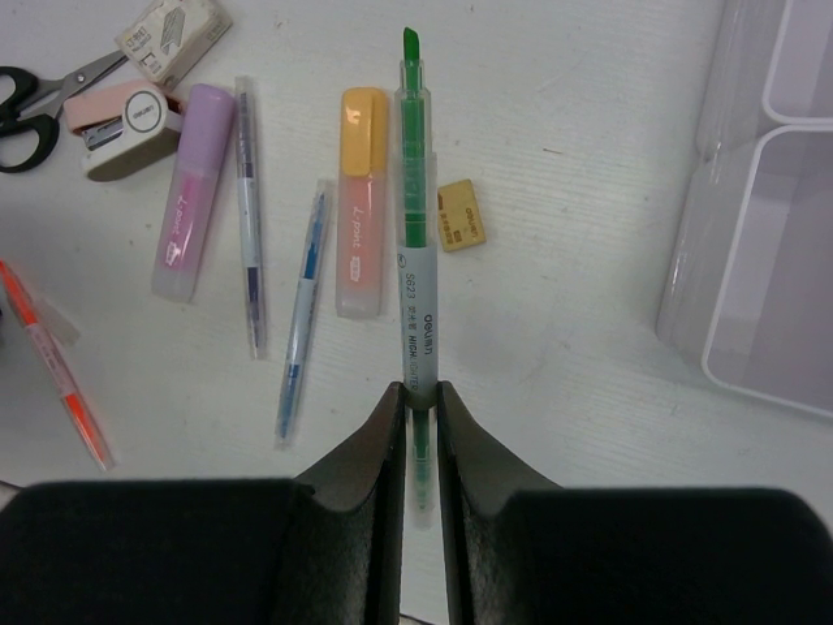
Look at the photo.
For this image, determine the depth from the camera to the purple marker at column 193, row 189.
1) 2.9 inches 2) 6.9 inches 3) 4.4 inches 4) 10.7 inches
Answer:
4
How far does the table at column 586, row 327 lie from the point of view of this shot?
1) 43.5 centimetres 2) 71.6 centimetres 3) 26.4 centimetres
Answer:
3
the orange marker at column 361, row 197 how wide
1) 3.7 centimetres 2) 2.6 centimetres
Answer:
2
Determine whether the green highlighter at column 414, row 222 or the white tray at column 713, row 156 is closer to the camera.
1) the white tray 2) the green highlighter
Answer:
2
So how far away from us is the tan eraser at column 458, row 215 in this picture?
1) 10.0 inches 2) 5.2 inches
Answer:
1
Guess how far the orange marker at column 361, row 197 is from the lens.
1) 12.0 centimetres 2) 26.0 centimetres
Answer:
2
